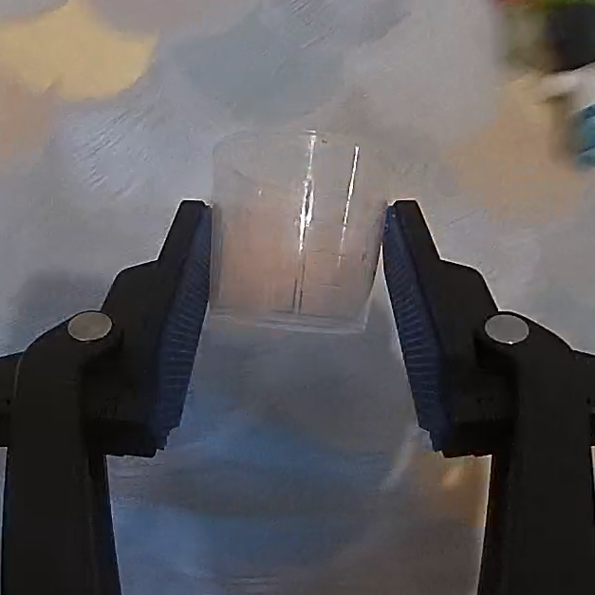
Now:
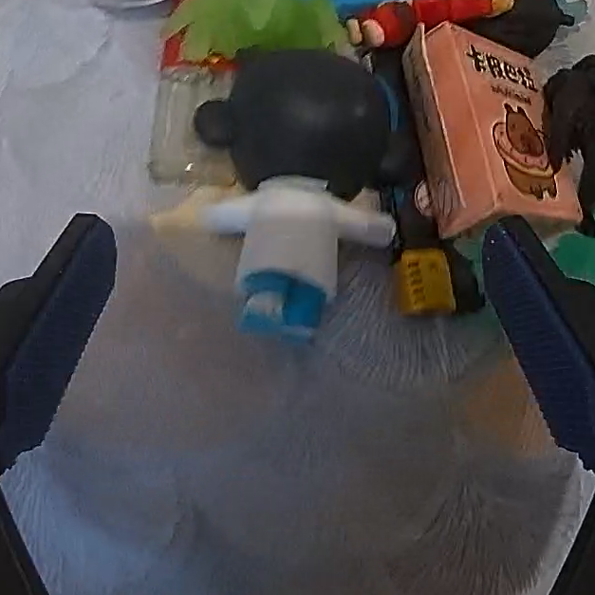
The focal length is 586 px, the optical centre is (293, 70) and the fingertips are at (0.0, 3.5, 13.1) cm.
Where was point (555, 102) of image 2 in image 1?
out of view
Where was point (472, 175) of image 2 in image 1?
out of view
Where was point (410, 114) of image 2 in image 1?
out of view
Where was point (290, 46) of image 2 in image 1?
[585, 1]
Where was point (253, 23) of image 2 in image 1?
out of view
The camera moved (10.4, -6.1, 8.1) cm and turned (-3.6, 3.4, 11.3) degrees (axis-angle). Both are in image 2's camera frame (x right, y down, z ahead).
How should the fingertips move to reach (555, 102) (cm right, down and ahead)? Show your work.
In image 1: out of view, so can't triangulate
Depth by eye ~ 14.9 cm
Right of the camera ~ 7.2 cm
Down from the camera ~ 0.9 cm
From the fingertips = (right, down, depth) - fingertips = (7.2, 0.9, 14.9) - (0.0, 3.5, 13.1) = (7.2, -2.6, 1.8) cm
If I closed now, would that point be between the fingertips? no
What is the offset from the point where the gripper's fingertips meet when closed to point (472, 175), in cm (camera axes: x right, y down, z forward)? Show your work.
In image 1: out of view, so can't triangulate
Depth by eye ~ 12.9 cm
Right of the camera ~ 4.1 cm
Down from the camera ~ 2.4 cm
From the fingertips = (right, down, depth) - fingertips = (4.1, 2.4, 12.9) - (0.0, 3.5, 13.1) = (4.1, -1.1, -0.2) cm
If I closed now, would that point be between the fingertips? maybe
